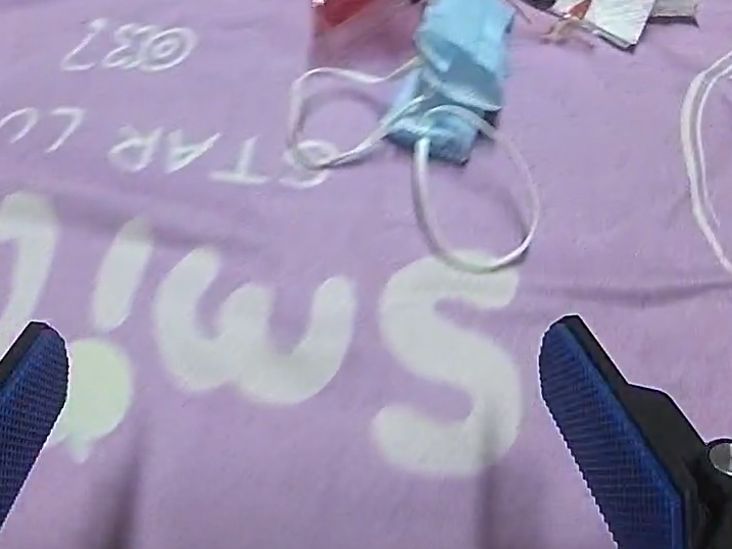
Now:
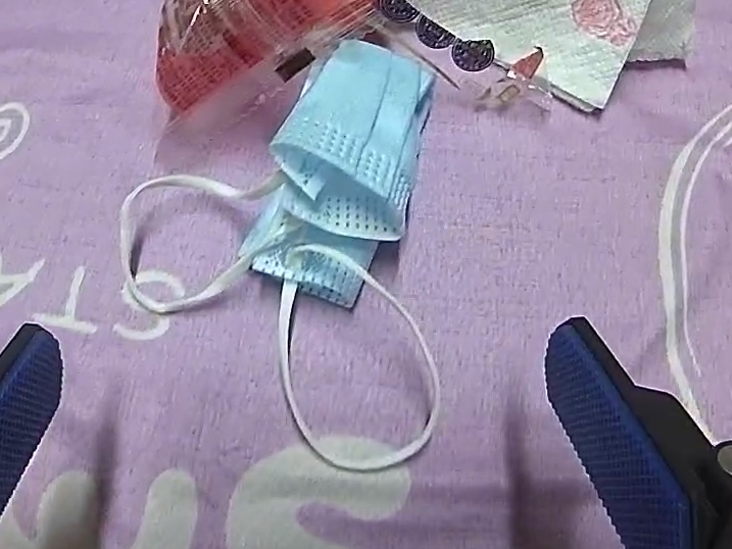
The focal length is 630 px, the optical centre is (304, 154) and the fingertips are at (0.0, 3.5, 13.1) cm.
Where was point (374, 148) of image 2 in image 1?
[482, 45]
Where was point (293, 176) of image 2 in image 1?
[430, 56]
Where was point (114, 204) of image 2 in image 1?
[280, 91]
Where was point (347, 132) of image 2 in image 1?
[463, 35]
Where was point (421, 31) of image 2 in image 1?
out of view
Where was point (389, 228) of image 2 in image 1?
[494, 101]
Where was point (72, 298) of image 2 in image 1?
[245, 159]
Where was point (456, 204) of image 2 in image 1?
[532, 101]
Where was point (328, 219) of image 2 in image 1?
[453, 91]
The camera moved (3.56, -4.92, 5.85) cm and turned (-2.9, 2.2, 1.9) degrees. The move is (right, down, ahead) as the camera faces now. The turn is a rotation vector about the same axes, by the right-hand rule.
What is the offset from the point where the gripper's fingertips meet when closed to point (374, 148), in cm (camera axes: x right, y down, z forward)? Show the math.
Same point in image 1: (482, 45)
Lens distortion: small
With the camera's turn undone = (482, 45) rotated by (2.9, -2.2, -1.9) degrees = (454, 8)
Disparity in y = 8 - 148 = -140 px
Pixels from centre = 8 - 154 = -146 px
Depth = (focal length · move down - pixels from centre · move ahead) / disparity = (630 · (-4.92) - (-146) · 5.85) / (-140) = (-3099.6 - (-854.1)) / (-140) = -2245.5 / (-140) = 16.0 cm
Right of the camera = (x - centre x) · depth / focal length = (374 - 304) · 16.0 / 630 = 1.8 cm
Down from the camera = (y - centre y) · depth / focal length = (148 - 154) · 16.0 / 630 = -0.2 cm
From the fingertips = (right, down, depth) - fingertips = (1.8, -0.2, 16.0) - (0.0, 3.5, 13.1) = (1.8, -3.7, 2.9) cm
Is that point where the fingertips would close? no
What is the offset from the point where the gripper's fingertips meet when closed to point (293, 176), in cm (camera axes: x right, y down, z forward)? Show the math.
Same point in image 1: (430, 56)
Lens distortion: small
With the camera's turn undone = (430, 56) rotated by (2.9, -2.2, -1.9) degrees = (402, 20)
Disparity in y = 20 - 176 = -156 px
Pixels from centre = 20 - 154 = -134 px
Depth = (focal length · move down - pixels from centre · move ahead) / disparity = (630 · (-4.92) - (-134) · 5.85) / (-156) = (-3099.6 - (-783.9)) / (-156) = -2315.7 / (-156) = 14.8 cm
Right of the camera = (x - centre x) · depth / focal length = (293 - 304) · 14.8 / 630 = -0.3 cm
Down from the camera = (y - centre y) · depth / focal length = (176 - 154) · 14.8 / 630 = 0.5 cm
From the fingertips = (right, down, depth) - fingertips = (-0.3, 0.5, 14.8) - (0.0, 3.5, 13.1) = (-0.3, -3.0, 1.7) cm
Is that point where the fingertips would close? no
